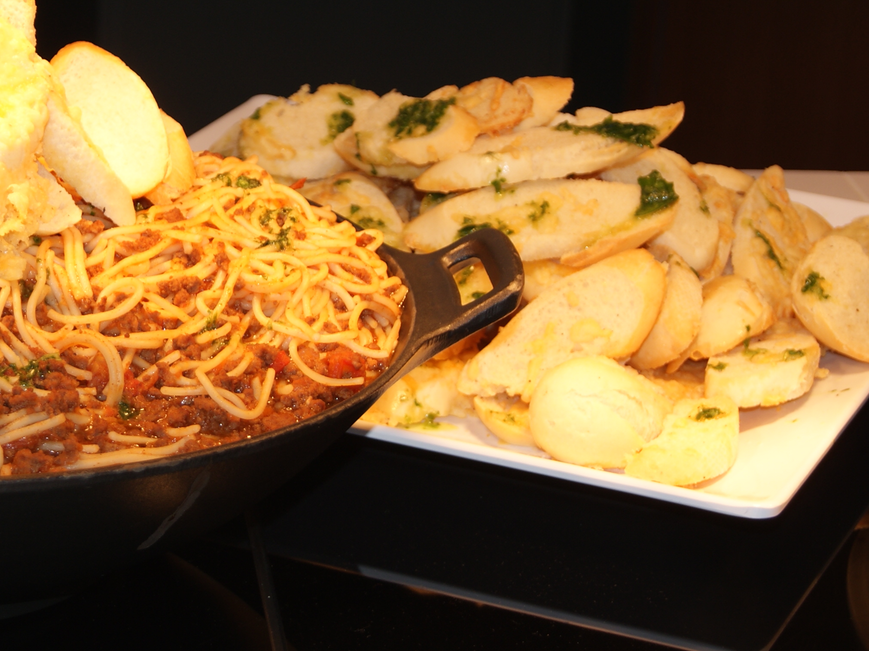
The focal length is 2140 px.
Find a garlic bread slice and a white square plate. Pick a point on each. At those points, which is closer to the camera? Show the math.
Garlic bread slice: pixel (554, 150), depth ~ 97.5 cm
White square plate: pixel (758, 436), depth ~ 86.6 cm
Depths: 86.6 < 97.5
Closer to the camera: white square plate
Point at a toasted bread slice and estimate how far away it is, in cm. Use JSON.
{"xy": [544, 218], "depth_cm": 95.1}
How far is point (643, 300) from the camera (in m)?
0.888
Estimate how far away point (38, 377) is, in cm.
72.7
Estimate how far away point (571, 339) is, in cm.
89.3
